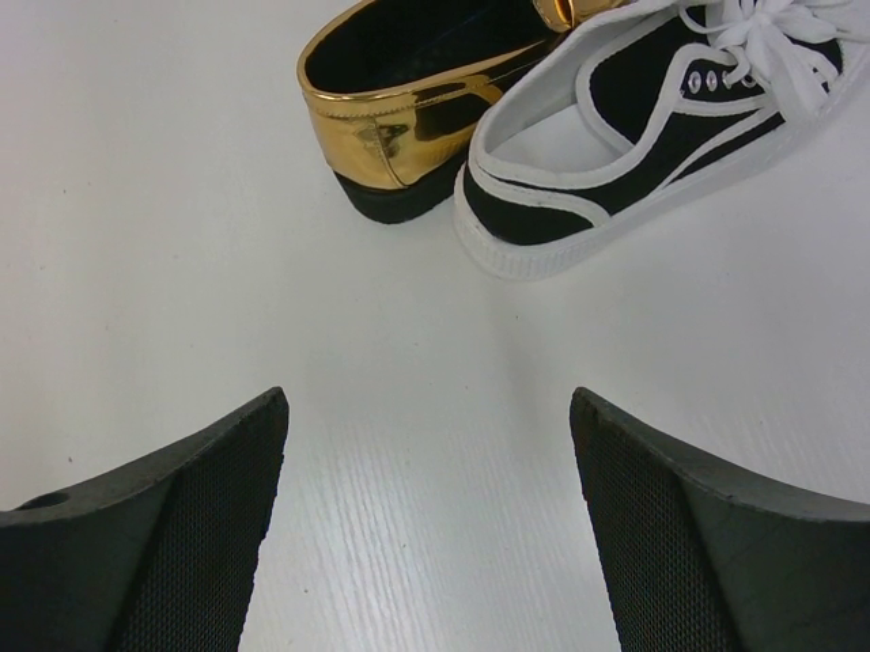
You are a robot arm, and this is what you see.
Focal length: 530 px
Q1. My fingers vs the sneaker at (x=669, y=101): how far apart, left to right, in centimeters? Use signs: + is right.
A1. 10.3

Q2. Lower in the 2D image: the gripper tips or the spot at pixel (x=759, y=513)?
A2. the spot at pixel (x=759, y=513)

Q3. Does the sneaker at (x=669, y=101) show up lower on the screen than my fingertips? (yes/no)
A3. no

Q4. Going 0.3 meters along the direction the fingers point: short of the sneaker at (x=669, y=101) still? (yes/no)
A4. no

